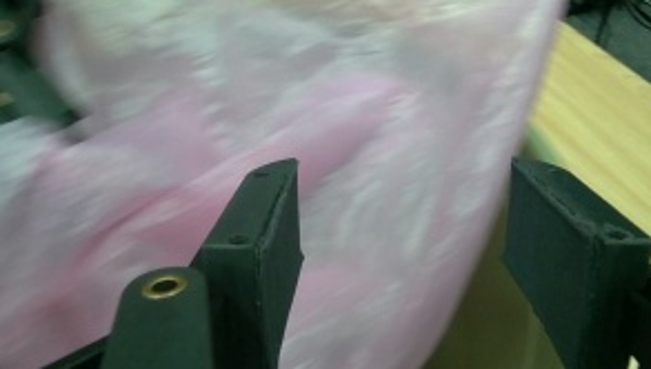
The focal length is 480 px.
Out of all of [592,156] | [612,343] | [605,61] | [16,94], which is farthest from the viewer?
[605,61]

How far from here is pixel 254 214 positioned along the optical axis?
0.08m

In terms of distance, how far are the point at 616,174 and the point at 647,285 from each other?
1.371 ft

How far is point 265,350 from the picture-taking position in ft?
0.25

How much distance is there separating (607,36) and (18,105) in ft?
6.24

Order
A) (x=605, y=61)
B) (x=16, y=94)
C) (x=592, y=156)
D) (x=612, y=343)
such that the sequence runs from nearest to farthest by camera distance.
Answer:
(x=612, y=343) → (x=16, y=94) → (x=592, y=156) → (x=605, y=61)

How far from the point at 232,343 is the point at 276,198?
25mm

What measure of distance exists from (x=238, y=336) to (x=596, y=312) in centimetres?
5.3

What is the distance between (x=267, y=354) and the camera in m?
0.07

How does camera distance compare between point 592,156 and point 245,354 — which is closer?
point 245,354

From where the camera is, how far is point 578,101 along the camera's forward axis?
477 mm

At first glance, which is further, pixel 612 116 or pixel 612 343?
pixel 612 116

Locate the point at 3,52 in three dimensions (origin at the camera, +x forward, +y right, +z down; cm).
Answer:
(15.1, -9.7, -4.0)

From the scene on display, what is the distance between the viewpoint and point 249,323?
0.07 m

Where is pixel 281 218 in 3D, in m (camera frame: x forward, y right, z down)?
(0.083, -0.007, 0.006)

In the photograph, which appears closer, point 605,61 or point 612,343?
point 612,343

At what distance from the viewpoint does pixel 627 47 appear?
1583 millimetres

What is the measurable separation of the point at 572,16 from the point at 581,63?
140.3 centimetres

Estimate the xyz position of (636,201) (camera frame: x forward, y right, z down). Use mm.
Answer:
(404, 274, 15)

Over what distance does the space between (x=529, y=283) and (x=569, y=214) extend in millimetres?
19

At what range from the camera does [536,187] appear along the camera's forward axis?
0.09 m

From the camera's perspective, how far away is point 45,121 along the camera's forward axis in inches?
5.96

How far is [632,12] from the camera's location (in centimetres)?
170.8
